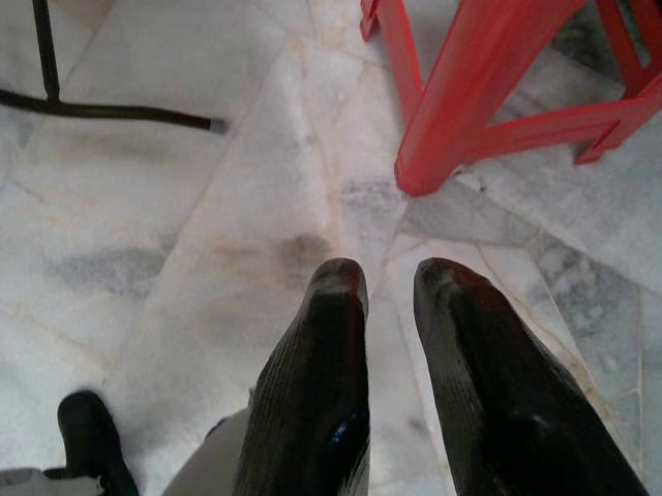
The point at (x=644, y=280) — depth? 676 millimeters.
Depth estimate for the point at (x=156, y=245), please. 687 millimeters.
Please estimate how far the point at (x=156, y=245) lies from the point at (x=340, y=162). 336 millimeters.
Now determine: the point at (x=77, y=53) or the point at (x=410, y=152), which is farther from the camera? The point at (x=77, y=53).
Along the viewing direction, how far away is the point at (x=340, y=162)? 710 millimeters.
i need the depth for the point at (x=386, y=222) 691 millimeters.
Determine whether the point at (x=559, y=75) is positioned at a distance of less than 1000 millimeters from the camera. Yes.
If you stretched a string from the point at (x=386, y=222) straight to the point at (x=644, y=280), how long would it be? 429 millimeters.
